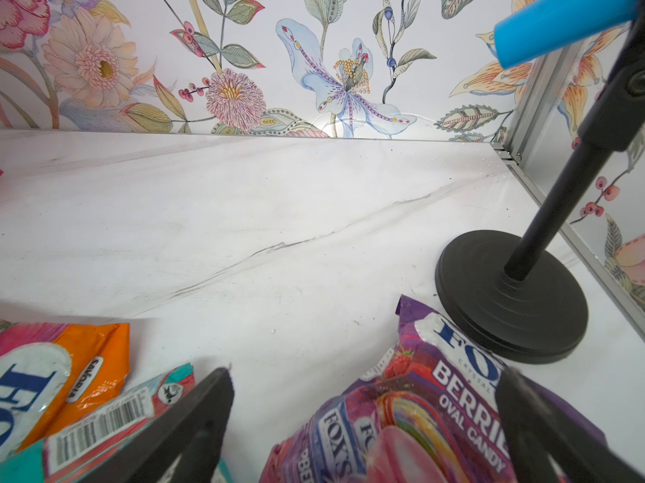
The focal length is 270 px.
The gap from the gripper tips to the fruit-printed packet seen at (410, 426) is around 50 mm.
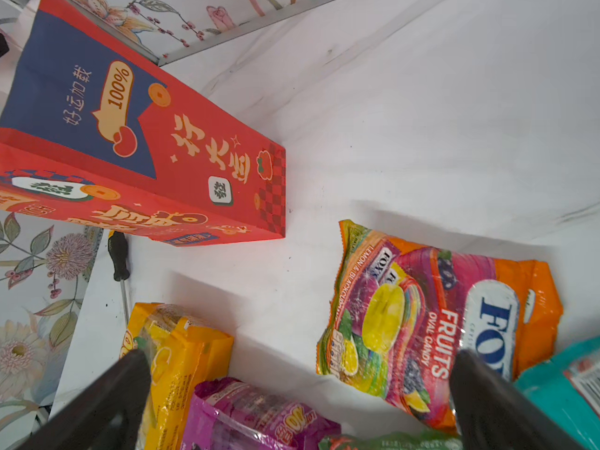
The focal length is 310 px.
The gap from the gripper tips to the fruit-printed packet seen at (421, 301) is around 173 mm.
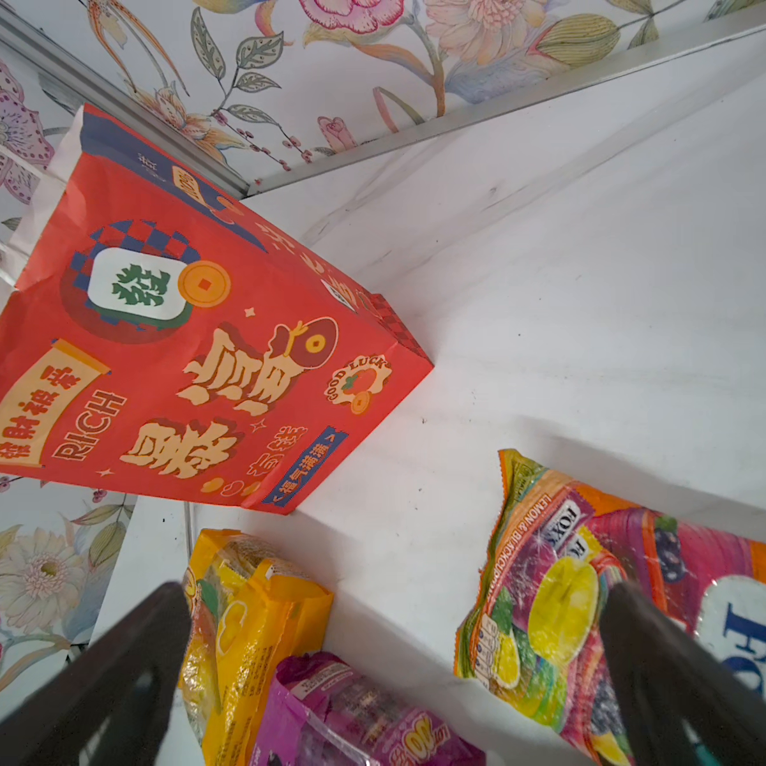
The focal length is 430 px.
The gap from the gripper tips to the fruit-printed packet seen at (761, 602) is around 196 mm.
